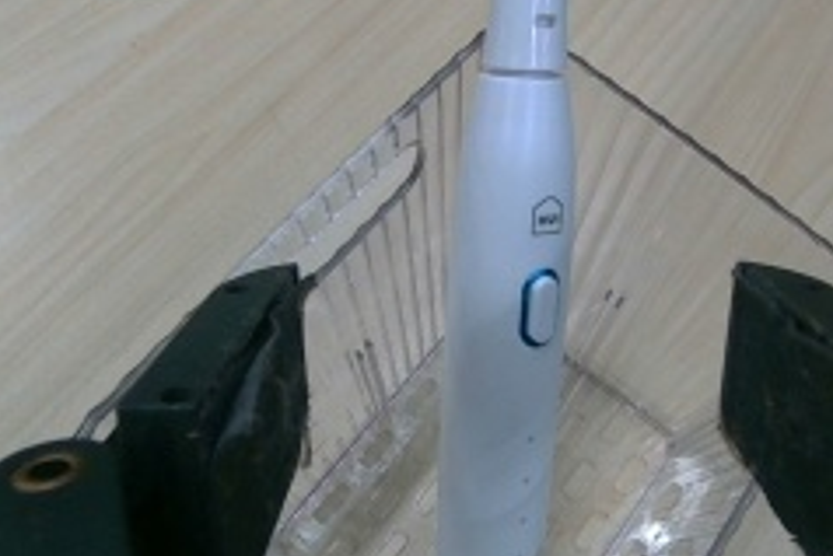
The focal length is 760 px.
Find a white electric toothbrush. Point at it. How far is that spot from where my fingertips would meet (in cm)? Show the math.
Where the fingertips would meet: pixel (523, 313), depth ≈ 11.4 cm
White electric toothbrush: pixel (512, 218), depth ≈ 13.8 cm
Ahead = object depth − fingertip depth = 13.8 − 11.4 = 2.4 cm
Right of the fingertips ≈ 0.0 cm
Down from the fingertips ≈ -1.5 cm
Straight-line distance = √(ahead² + right² + down²) = √(2.4² + 0.0² + (-1.5)²) = 2.8 cm
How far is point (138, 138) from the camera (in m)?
0.272
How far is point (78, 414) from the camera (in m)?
0.226
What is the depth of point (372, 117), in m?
0.279
